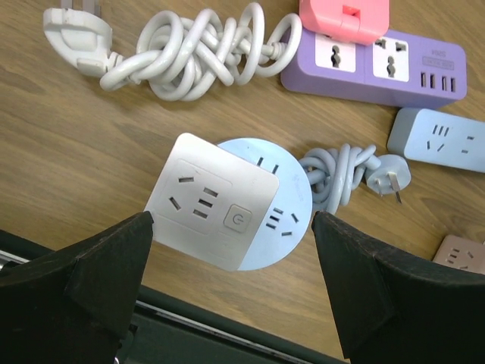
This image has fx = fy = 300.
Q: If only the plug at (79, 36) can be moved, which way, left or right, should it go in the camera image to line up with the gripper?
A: Right.
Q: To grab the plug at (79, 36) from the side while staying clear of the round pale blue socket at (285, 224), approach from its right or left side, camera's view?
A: Left.
